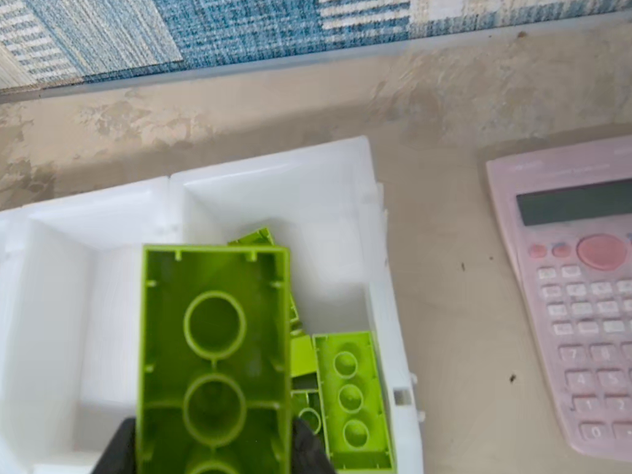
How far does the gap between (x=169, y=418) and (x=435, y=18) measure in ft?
1.190

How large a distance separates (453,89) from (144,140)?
10.08 inches

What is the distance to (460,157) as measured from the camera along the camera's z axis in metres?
0.310

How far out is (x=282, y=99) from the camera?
34.8 centimetres

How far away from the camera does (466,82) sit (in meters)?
0.327

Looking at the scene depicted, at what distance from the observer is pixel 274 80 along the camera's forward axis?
356 millimetres

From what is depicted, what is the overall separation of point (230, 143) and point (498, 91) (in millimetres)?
196

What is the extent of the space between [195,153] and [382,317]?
0.711 ft

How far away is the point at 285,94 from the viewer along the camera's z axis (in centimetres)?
34.8

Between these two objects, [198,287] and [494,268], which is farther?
[494,268]

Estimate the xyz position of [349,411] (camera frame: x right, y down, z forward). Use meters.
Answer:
(0.014, 0.085, 0.233)

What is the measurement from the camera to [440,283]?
11.24 inches

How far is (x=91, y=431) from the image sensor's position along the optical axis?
0.279m

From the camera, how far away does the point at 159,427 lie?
0.079 metres

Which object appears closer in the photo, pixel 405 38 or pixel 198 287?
pixel 198 287

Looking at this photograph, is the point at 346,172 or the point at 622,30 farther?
the point at 622,30

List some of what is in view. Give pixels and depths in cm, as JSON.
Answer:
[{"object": "lime green brick", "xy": [214, 335], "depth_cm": 8.1}, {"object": "pink calculator", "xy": [621, 296], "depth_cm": 26.0}]

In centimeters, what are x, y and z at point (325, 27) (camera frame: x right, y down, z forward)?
(0.5, -17.0, 36.4)
